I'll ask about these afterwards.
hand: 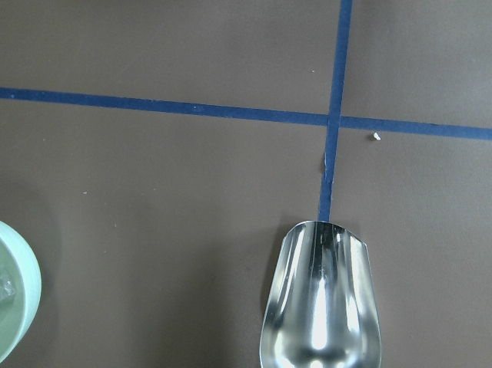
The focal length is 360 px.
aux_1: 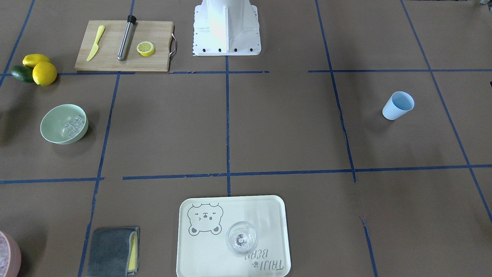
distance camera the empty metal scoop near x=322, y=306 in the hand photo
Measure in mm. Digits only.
299
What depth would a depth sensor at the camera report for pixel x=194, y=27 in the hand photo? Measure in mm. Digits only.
315
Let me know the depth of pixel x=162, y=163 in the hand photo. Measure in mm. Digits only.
320
